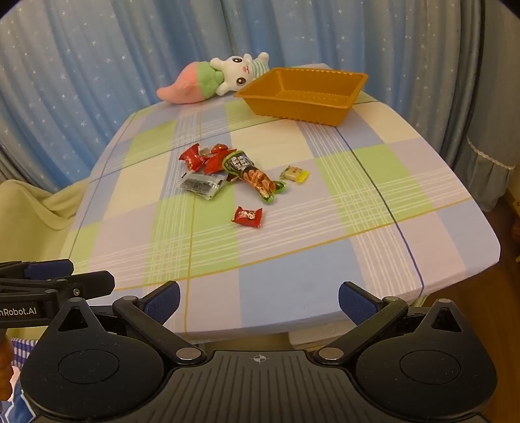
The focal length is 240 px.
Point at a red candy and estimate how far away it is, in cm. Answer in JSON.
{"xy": [248, 218], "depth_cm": 33.9}
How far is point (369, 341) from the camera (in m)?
0.06
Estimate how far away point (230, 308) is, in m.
0.28
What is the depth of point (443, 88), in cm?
84.7
